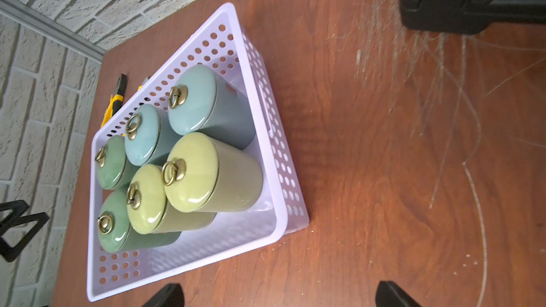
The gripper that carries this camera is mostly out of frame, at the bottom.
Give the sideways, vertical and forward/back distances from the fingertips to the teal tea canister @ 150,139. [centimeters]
left by 16.5 centimeters, up by 0.7 centimeters, forward by 19.1 centimeters
